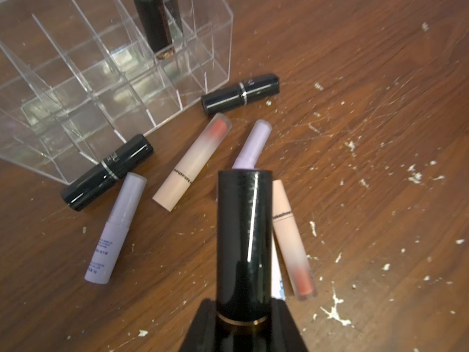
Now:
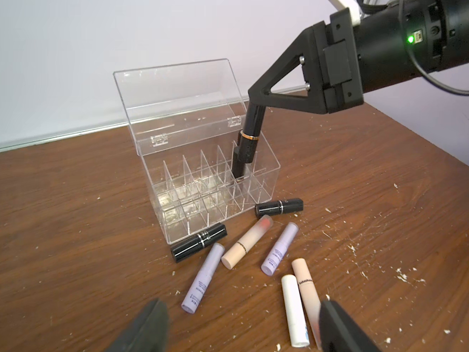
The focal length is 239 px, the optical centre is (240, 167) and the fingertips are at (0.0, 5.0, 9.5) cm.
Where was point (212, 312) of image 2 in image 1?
[151, 276]
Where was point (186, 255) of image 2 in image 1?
[87, 200]
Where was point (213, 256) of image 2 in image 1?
[126, 196]
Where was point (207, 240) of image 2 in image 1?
[119, 169]
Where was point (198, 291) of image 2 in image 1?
[104, 254]
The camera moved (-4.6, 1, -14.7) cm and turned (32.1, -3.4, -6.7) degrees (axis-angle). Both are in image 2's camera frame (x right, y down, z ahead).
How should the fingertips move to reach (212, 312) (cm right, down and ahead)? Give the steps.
In image 1: (151, 276)
Lens distortion: small
Without the rotation = (151, 276) rotated by (-32.1, 3.4, 6.7) degrees = (89, 497)
Parallax in y = 497 − 312 = 185 px
Pixels from centre = 497 − 167 = 330 px
Depth = (focal length × move down − pixels from centre × move ahead) ÷ parallax = (239 × 1 − 330 × (-14.7)) ÷ 185 = (239 − (-4851)) ÷ 185 = 5090 ÷ 185 = 27.5 cm
Right of the camera ≈ -3.2 cm
Down from the camera ≈ 15.5 cm
Offset = (right, down, depth) − fingertips = (-3.2, 15.5, 27.5) − (0.0, 5.0, 9.5) = (-3.2, 10.5, 18.0) cm
Would the fingertips close on that exact spot? no
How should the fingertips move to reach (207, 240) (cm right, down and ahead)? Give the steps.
In image 1: (119, 169)
Lens distortion: small
Without the rotation = (119, 169) rotated by (-32.1, 3.4, 6.7) degrees = (111, 300)
Parallax in x = 111 − 207 = -96 px
Pixels from centre = 111 − 240 = -129 px
Depth = (focal length × move right − pixels from centre × move ahead) ÷ parallax = (239 × (-4.6) − (-129) × (-14.7)) ÷ (-96) = (-1099.4 − 1896.3) ÷ (-96) = -2995.7 ÷ (-96) = 31.2 cm
Right of the camera ≈ -4.3 cm
Down from the camera ≈ 8.7 cm
Offset = (right, down, depth) − fingertips = (-4.3, 8.7, 31.2) − (0.0, 5.0, 9.5) = (-4.3, 3.7, 21.7) cm
Would the fingertips close on that exact spot? no
